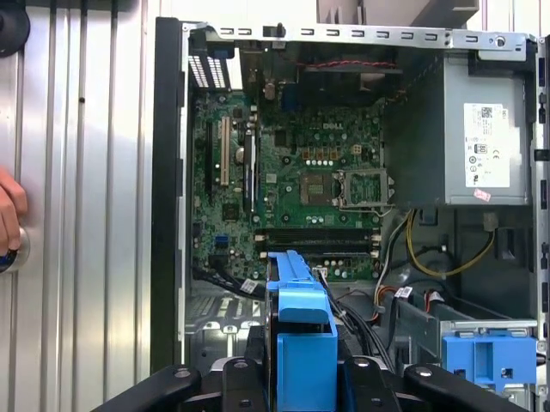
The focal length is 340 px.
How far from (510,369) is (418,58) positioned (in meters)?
0.30

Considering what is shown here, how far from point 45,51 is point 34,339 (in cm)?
38.4

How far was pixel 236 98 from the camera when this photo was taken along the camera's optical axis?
44.5 centimetres

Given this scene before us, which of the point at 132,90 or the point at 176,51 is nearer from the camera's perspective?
the point at 176,51

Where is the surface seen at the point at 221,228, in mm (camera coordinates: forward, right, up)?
(437, -67, -23)

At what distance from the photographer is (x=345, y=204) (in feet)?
1.45

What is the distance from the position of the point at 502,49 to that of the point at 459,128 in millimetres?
77

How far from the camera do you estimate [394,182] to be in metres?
0.42

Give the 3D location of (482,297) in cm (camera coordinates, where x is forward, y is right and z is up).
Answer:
(39.6, 24.5, -10.2)

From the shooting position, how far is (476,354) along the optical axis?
295mm

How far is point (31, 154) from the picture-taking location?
44.8 centimetres

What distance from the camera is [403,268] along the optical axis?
0.46 metres

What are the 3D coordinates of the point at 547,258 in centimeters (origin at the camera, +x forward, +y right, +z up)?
(30.2, 24.6, -4.3)

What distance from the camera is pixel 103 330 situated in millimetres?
444

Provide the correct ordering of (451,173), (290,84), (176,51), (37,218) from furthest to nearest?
(37,218)
(290,84)
(451,173)
(176,51)

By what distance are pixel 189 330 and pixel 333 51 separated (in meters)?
0.28

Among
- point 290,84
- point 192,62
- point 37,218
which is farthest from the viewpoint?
point 37,218

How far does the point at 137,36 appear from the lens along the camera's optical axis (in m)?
0.46

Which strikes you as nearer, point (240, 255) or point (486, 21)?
point (240, 255)

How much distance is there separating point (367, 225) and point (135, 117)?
0.34m

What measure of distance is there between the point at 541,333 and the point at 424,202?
0.503 feet

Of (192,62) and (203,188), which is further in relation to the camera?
(203,188)

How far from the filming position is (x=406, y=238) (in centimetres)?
42.7
